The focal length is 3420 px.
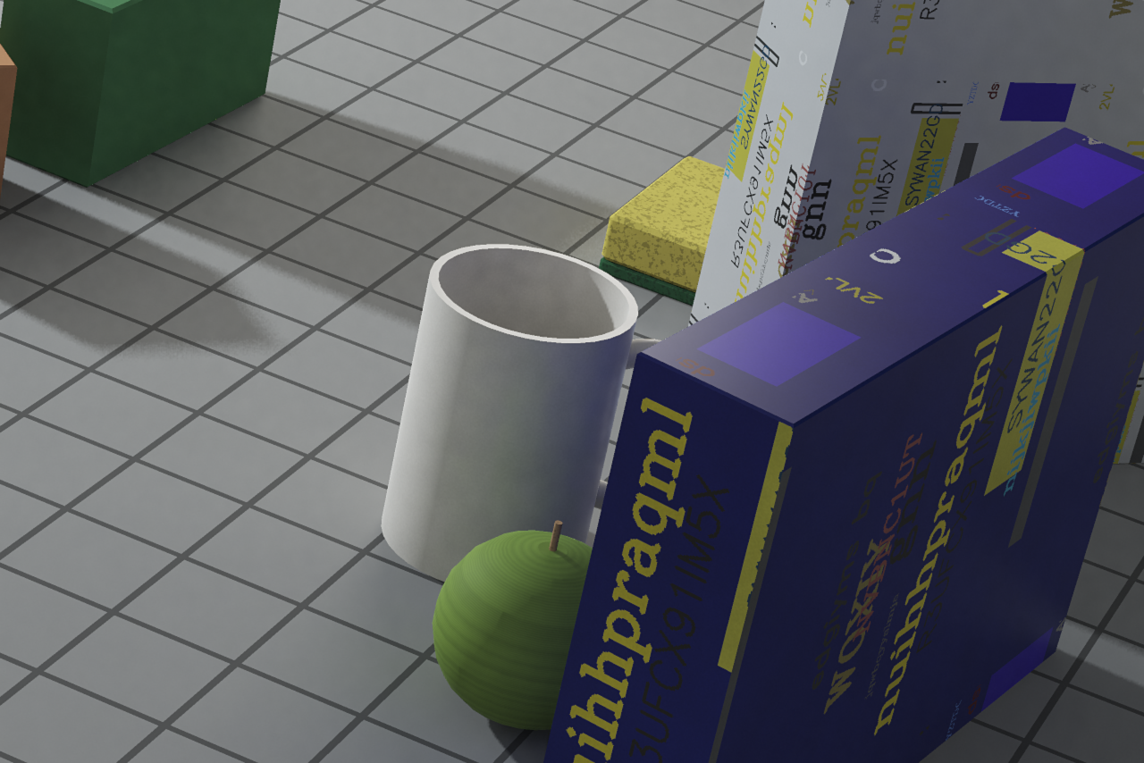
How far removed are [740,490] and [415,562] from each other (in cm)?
27.3

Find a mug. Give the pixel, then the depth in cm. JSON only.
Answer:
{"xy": [507, 402], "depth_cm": 115.6}

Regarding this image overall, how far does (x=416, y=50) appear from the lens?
161.9 centimetres

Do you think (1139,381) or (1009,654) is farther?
(1139,381)

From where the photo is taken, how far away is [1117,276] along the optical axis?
1.11 metres

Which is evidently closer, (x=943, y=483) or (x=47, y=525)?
(x=943, y=483)

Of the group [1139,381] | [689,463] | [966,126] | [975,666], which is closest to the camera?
[689,463]

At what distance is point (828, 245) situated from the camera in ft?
4.14

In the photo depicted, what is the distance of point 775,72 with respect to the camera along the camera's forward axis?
1.26 metres

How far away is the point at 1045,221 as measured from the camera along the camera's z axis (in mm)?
1088

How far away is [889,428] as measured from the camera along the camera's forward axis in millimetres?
990

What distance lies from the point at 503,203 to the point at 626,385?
16.2cm

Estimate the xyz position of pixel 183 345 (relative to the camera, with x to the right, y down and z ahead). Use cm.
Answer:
(-14.8, -1.4, 130.8)

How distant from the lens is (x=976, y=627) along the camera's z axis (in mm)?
1137

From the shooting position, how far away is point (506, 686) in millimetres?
1086

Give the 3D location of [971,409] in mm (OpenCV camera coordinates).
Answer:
(122, 9, 1044)

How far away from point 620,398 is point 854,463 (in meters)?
0.37

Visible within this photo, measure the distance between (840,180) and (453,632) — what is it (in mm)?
258
